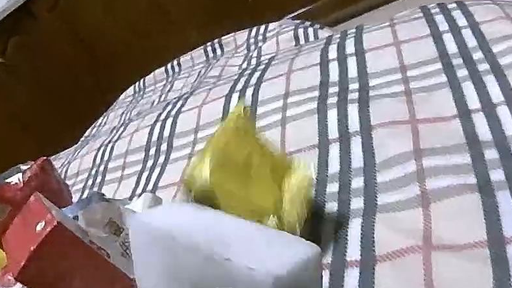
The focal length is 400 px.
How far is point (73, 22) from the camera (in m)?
1.29
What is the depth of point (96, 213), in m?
0.19
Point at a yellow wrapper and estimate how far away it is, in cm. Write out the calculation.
Pixel: (239, 176)
Endpoints: (206, 142), (304, 221)
Span in the image = sqrt((304 - 206)^2 + (221 - 142)^2) = 126 px
True span ≈ 5.4 cm
Distance from the camera = focal length * true span / span in the image = 400 * 5.4 / 126 = 17.1 cm
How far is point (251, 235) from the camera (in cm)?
13.2
